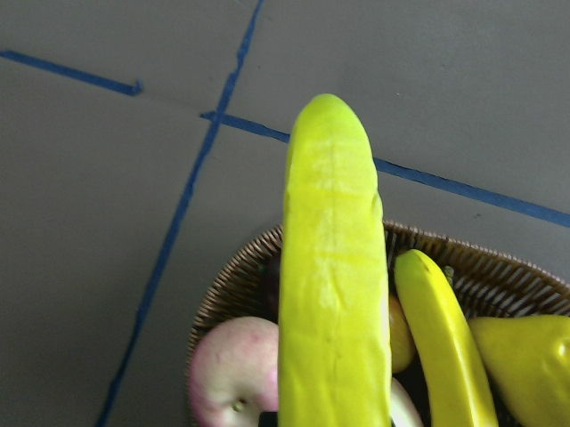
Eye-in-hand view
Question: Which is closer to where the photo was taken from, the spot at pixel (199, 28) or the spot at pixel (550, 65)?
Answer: the spot at pixel (550, 65)

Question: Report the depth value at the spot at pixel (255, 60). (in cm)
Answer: 39.3 cm

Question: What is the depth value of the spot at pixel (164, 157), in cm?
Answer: 39.2 cm

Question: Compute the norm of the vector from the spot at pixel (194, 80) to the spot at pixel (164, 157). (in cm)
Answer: 8.1 cm

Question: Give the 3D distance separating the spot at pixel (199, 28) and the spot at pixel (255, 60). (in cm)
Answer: 7.0 cm

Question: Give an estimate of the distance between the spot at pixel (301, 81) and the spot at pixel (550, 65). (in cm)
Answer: 21.3 cm

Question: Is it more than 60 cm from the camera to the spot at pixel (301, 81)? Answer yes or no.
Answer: no

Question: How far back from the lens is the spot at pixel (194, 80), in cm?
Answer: 40.1 cm

